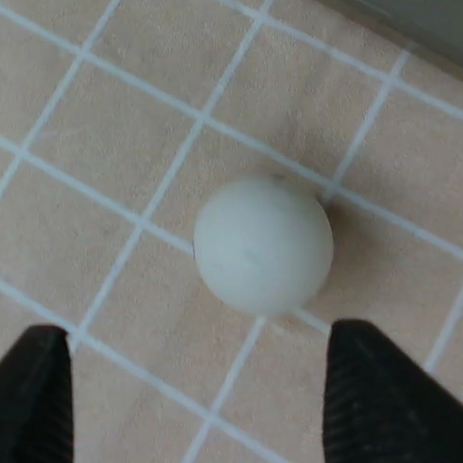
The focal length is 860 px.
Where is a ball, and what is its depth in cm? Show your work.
Location: (264, 239)
Opposite edges: (194, 245), (333, 245)
Apparent size = 333 - 194 = 139 px
Physical size ~ 3.9 cm
Depth = focal length * physical size / apparent size = 860 * 3.9 / 139 = 24.1 cm
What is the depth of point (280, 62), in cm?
28.5
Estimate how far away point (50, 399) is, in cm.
10.4
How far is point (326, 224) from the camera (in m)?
0.241
